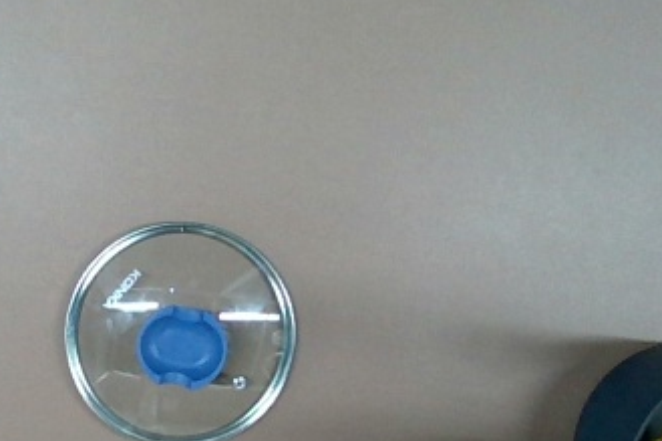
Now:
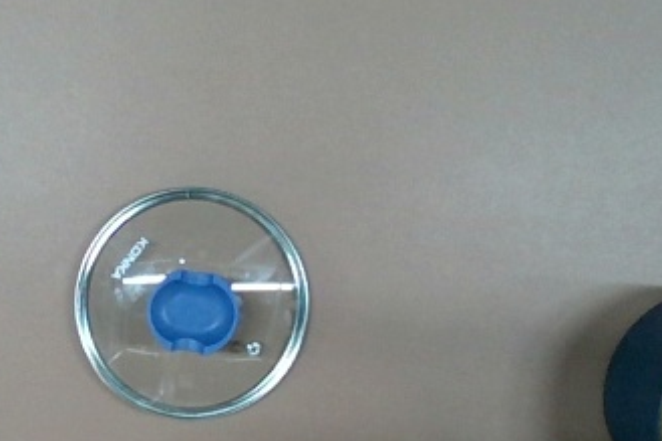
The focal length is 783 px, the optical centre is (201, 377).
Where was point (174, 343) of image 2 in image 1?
[162, 376]
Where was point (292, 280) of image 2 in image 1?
[280, 314]
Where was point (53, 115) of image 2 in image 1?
[52, 143]
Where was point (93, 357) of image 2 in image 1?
[80, 382]
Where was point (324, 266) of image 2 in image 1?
[311, 302]
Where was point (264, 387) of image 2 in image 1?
[247, 420]
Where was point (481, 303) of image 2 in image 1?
[462, 347]
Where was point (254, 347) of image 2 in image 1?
[240, 381]
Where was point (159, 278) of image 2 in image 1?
[150, 307]
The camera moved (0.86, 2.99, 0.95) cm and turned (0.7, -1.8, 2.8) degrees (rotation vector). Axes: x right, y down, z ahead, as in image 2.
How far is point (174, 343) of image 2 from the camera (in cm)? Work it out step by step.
In image 1: (162, 376)
Lens distortion: small
Corrected for the turn = (162, 376) rotated by (-0.7, 1.8, -2.8) degrees = (187, 387)
Shift in y = 387 - 343 = 44 px
Pixels from centre = 387 - 377 = 10 px
Depth = (focal length * move down - pixels from centre * move ahead) / shift = (783 * 2.99 - 10 * 0.95) / 44 = (2341.17 - 9.5) / 44 = 2331.67 / 44 = 53.0 cm
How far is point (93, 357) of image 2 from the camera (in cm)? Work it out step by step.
In image 1: (80, 382)
Lens distortion: small
Corrected for the turn = (80, 382) rotated by (-0.7, 1.8, -2.8) degrees = (106, 397)
Shift in y = 397 - 357 = 40 px
Pixels from centre = 397 - 377 = 20 px
Depth = (focal length * move down - pixels from centre * move ahead) / shift = (783 * 2.99 - 20 * 0.95) / 40 = (2341.17 - 19) / 40 = 2322.17 / 40 = 58.1 cm
